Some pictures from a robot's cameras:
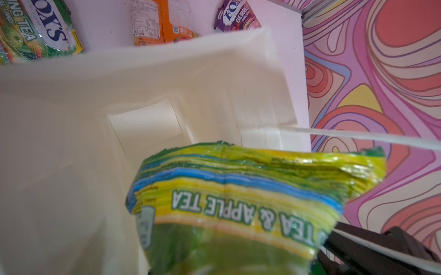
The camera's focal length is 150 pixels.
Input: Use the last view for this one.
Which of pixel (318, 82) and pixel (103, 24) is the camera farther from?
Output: Pixel (318, 82)
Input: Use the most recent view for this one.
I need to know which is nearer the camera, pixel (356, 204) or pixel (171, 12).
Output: Pixel (171, 12)
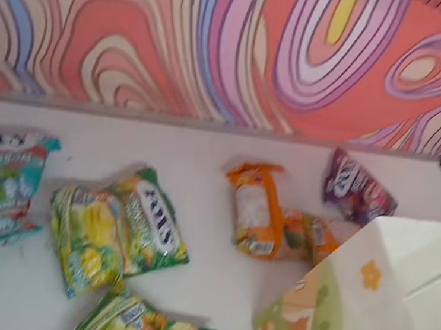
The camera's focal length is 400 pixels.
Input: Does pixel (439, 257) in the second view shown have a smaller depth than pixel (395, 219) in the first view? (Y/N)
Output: Y
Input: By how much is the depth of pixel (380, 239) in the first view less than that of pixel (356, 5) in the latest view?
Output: 48.4 centimeters
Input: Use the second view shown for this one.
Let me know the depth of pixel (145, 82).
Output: Roughly 66.2 centimeters
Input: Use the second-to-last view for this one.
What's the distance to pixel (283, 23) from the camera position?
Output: Roughly 50.9 centimeters
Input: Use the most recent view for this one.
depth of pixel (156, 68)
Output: Roughly 64.1 centimeters
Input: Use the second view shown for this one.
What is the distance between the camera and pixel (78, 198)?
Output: Roughly 51.1 centimeters
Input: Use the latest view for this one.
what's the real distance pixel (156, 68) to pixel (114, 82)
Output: Roughly 6.6 centimeters
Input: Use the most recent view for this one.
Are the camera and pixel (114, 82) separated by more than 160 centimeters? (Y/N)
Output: N
